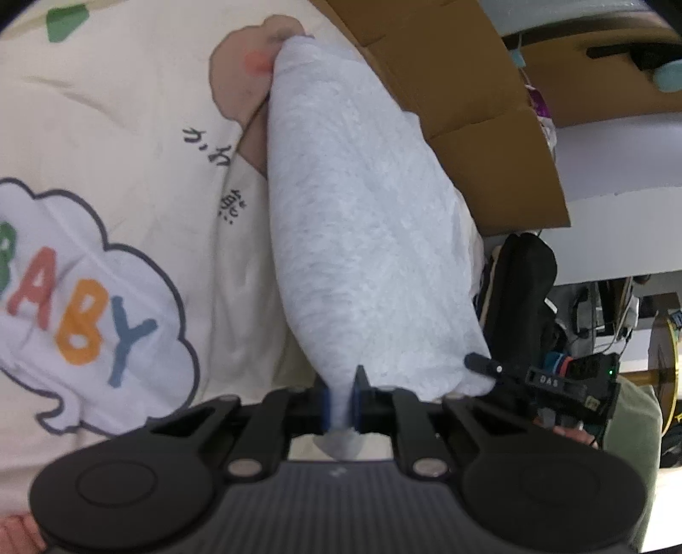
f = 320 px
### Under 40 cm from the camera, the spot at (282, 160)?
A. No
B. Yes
B

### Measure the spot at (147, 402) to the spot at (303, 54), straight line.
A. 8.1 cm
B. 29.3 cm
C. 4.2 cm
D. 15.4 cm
B

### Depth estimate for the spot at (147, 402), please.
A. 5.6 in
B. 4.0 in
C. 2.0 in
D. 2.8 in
A

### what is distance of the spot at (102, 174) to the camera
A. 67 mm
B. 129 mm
B

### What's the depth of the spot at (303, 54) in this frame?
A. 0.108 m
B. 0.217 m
B

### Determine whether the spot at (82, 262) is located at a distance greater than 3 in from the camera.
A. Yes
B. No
A

